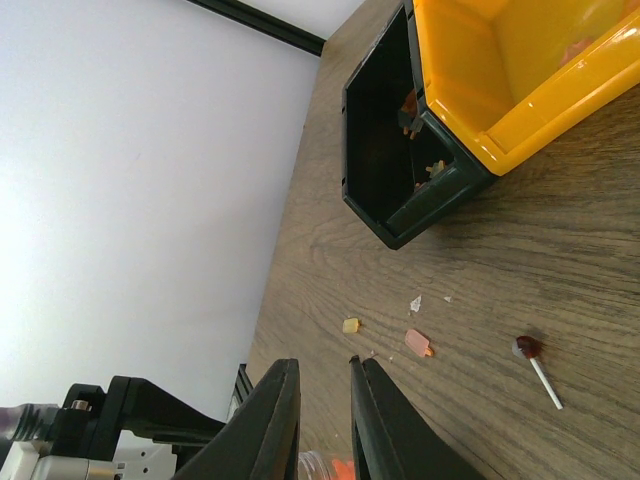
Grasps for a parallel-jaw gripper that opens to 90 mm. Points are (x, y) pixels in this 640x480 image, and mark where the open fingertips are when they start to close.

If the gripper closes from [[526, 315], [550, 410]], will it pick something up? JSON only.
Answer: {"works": true}

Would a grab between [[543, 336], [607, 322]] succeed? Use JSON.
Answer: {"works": false, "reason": "misses"}

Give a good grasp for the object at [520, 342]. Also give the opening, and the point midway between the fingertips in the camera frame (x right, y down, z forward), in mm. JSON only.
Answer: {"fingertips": [[509, 360], [564, 347]], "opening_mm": 37, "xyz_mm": [129, 68, 230]}

